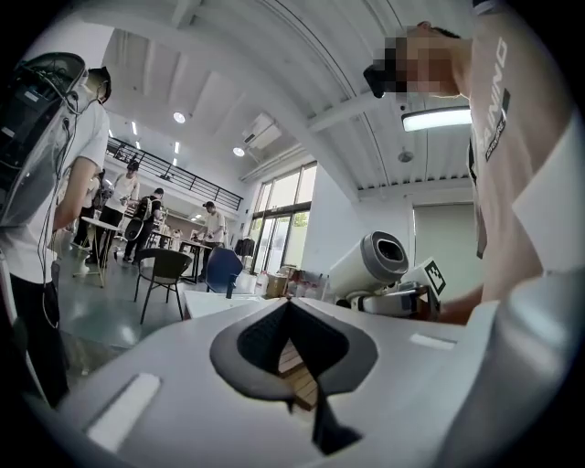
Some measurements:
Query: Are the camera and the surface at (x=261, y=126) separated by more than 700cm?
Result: no
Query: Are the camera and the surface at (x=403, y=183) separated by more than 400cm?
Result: no
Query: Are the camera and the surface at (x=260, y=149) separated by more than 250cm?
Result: yes
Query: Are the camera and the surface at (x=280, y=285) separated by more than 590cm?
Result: no
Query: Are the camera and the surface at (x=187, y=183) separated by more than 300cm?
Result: yes
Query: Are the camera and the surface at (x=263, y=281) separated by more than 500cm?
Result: no
